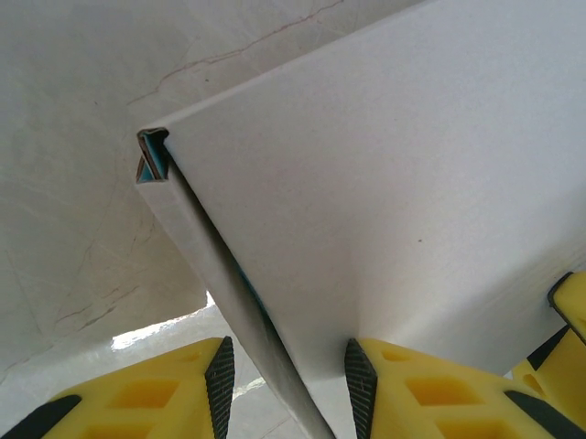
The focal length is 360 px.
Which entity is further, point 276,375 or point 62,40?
point 276,375

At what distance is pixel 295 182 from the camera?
0.082m

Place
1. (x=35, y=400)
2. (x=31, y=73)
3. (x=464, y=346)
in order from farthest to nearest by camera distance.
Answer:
(x=464, y=346) > (x=35, y=400) > (x=31, y=73)

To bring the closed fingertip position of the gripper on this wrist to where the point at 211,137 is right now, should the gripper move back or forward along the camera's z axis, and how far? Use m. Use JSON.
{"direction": "back", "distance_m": 0.019}

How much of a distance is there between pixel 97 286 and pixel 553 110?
5.38 inches

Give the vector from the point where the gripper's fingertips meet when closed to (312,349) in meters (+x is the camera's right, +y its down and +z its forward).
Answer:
(0.006, 0.000, 0.004)

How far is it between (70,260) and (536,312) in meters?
0.154

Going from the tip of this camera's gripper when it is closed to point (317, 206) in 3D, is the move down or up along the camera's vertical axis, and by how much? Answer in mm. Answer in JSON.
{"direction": "up", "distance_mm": 39}

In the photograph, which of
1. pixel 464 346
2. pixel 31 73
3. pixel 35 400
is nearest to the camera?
pixel 31 73

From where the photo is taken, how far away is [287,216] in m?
0.083

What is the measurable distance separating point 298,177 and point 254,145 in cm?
1.2

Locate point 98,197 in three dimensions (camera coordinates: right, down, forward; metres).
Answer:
(-0.043, -0.005, 0.081)

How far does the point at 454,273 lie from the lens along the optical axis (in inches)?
4.28

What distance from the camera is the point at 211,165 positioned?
7.4 centimetres

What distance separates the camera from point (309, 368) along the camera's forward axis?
0.098m

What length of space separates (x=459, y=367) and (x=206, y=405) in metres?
0.049

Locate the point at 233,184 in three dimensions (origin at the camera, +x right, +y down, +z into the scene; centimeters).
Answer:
(-1.2, -0.8, 7.7)

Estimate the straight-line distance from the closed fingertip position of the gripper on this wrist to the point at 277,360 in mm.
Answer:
7

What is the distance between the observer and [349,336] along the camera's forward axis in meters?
0.099

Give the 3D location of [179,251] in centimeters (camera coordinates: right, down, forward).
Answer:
(-2.8, 0.8, 9.4)

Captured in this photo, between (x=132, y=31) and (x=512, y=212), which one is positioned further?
(x=512, y=212)

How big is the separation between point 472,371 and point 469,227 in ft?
0.164

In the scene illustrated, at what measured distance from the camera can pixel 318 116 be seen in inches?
3.13

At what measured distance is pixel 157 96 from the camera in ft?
0.258

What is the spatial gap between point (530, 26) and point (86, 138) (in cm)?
11.4

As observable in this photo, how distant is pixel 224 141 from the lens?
0.245 feet
